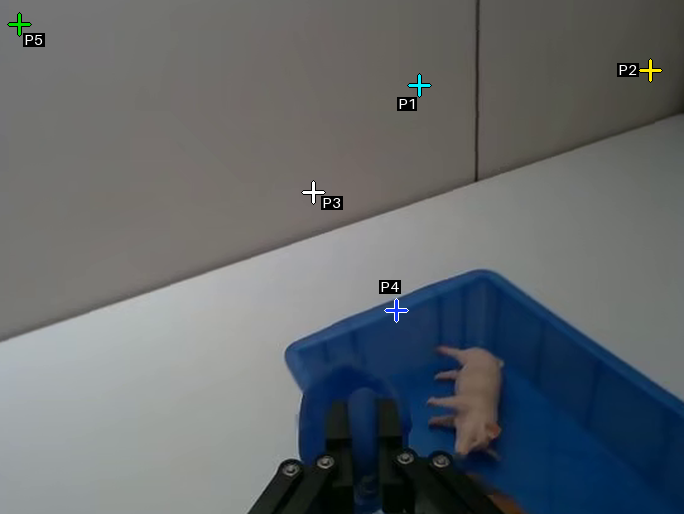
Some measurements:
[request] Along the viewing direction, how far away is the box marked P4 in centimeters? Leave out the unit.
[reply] 36.4
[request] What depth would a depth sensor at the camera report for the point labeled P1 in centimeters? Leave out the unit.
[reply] 59.3
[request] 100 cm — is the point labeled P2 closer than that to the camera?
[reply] Yep
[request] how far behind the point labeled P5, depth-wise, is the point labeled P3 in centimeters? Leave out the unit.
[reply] 19.4
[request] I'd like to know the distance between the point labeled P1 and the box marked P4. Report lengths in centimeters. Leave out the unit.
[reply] 34.0
